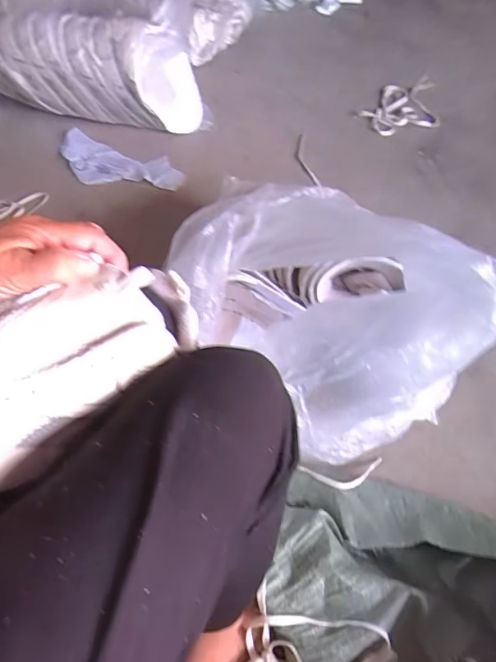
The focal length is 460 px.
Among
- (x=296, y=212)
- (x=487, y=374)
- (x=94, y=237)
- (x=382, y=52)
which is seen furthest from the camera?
(x=382, y=52)

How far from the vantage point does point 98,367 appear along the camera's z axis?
0.279 m

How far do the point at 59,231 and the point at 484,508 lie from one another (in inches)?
24.05

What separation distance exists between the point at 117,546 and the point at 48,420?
0.098m

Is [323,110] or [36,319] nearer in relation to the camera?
[36,319]

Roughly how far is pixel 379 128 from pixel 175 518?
3.284ft

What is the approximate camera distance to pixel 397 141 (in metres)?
1.025

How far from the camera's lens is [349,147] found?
3.245 feet

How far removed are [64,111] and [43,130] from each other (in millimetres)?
68

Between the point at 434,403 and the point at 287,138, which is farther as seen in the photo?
the point at 287,138

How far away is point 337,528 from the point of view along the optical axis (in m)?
0.561

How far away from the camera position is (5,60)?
102.3cm

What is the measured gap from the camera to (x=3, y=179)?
3.458 feet

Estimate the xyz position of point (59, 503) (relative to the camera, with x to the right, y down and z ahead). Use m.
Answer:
(-0.097, 0.088, 0.235)

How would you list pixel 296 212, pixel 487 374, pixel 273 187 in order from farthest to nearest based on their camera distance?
1. pixel 487 374
2. pixel 273 187
3. pixel 296 212

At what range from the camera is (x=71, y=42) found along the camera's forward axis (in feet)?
3.188

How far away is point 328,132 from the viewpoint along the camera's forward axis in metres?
1.040

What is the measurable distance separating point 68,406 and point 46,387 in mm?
18

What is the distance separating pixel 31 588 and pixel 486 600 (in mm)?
553

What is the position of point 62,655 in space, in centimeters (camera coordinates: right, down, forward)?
(-7.9, 13.8, 19.4)

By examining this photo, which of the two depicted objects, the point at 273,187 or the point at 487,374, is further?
the point at 487,374

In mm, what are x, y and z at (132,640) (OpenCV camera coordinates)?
(-52, 140, 207)

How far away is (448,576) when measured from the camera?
0.547m
